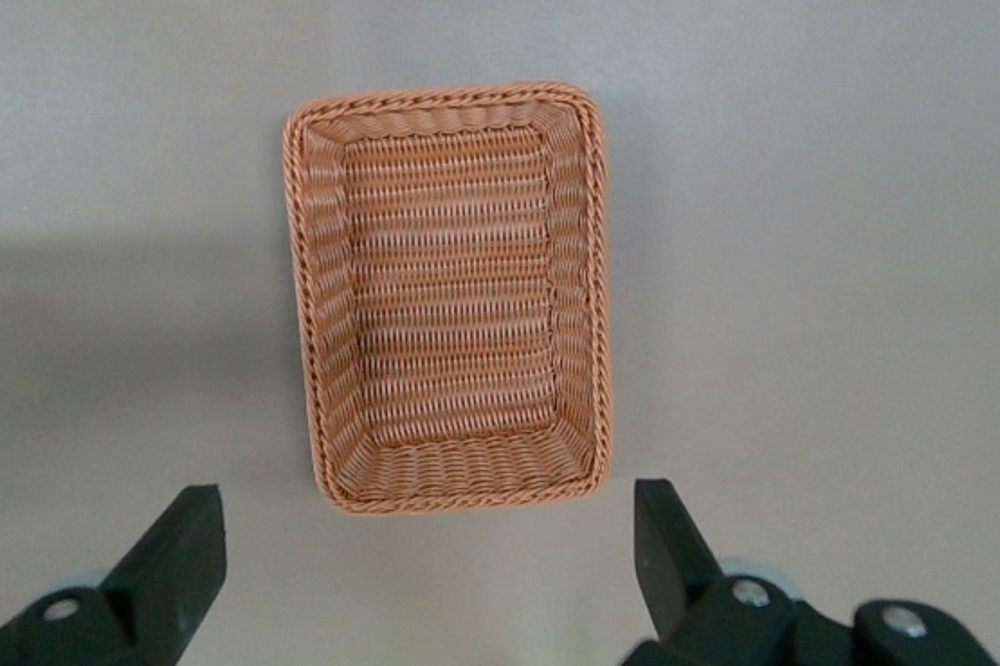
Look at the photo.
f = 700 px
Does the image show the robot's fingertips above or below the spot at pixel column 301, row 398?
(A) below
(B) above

A

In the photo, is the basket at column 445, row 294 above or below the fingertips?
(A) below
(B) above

B

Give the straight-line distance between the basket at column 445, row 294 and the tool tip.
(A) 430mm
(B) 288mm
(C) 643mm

A

